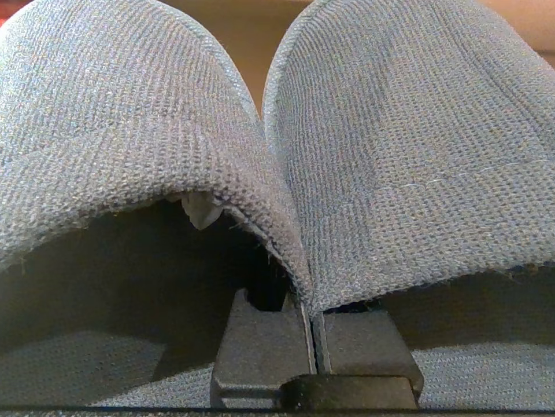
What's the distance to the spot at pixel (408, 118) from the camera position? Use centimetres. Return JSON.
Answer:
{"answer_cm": 10.5}
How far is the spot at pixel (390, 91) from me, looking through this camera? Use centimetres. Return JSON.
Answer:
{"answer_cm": 11.1}
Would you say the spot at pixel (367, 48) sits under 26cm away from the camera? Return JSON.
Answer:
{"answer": true}
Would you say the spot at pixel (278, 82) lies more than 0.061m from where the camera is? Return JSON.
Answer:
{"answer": true}
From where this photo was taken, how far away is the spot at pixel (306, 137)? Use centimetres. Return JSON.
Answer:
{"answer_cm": 11.6}
